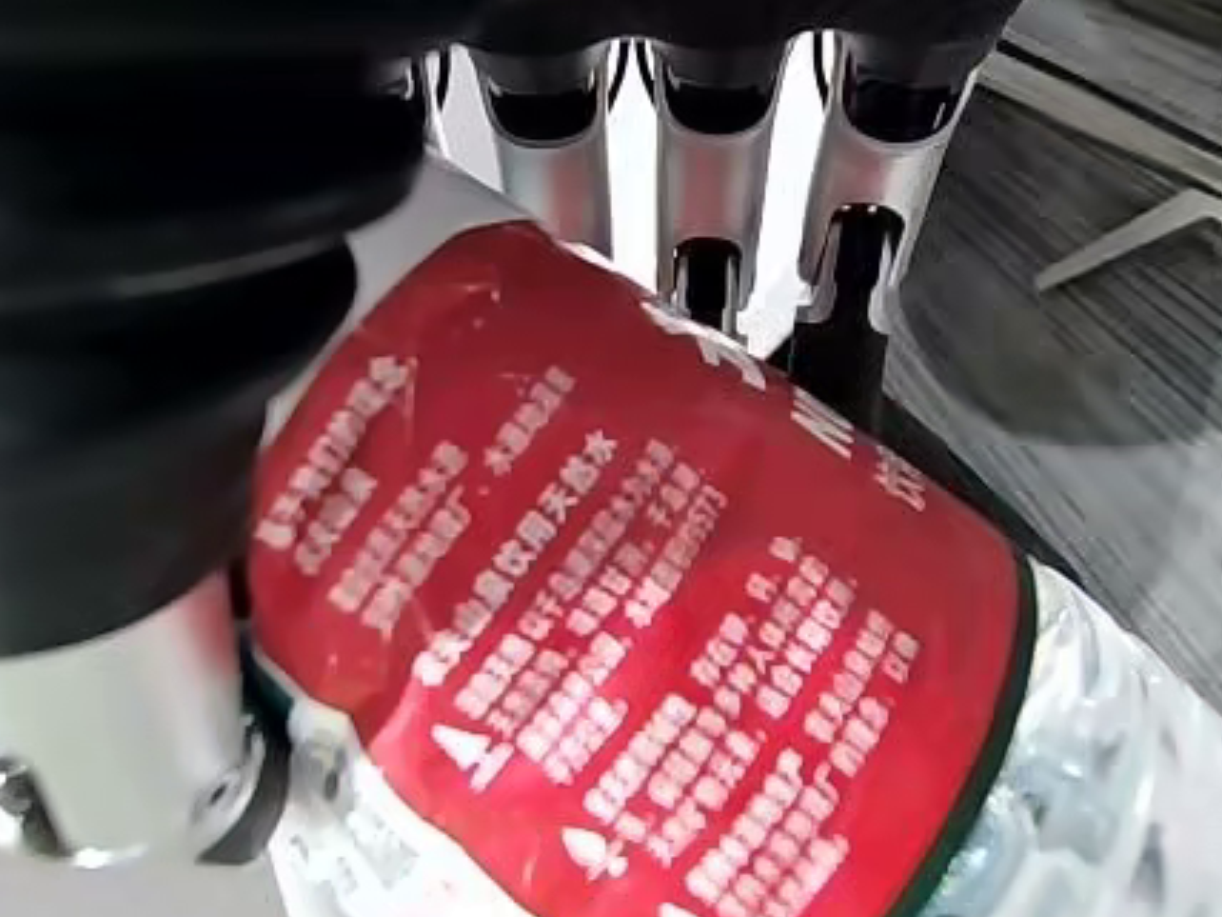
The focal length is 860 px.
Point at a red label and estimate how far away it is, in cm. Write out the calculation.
Pixel: (669, 644)
Edges: (463, 844), (785, 382)
Size in pixels = sqrt((785 - 463)^2 + (844 - 382)^2) = 563 px
Physical size: about 5.1 cm
Distance from the camera = focal length * physical size / size in pixels = 860 * 5.1 / 563 = 7.8 cm
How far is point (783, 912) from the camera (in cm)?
6.8
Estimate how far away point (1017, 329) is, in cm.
94.8
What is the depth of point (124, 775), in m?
0.069
